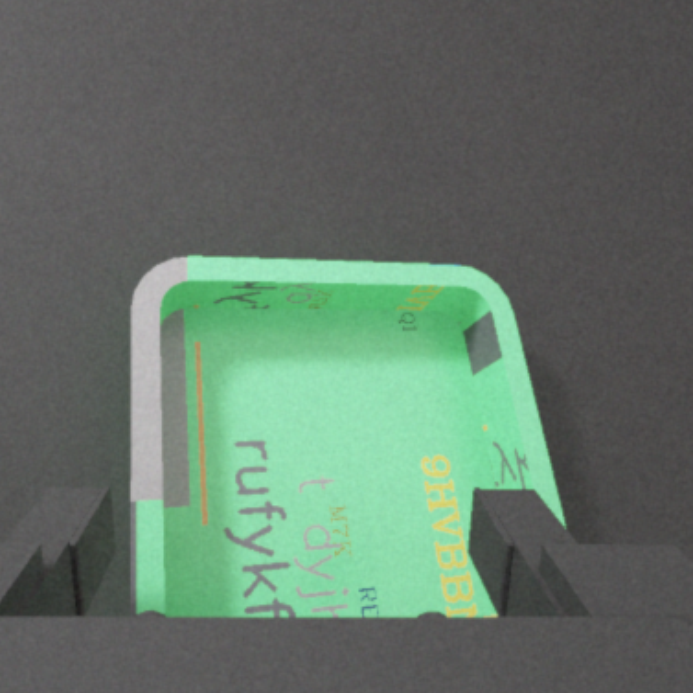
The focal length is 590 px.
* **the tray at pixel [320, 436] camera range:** 17.8 centimetres.
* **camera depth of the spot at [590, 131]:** 27.2 centimetres.
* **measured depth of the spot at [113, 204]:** 18.7 centimetres.
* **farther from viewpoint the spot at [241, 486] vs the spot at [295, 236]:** The spot at [295, 236].
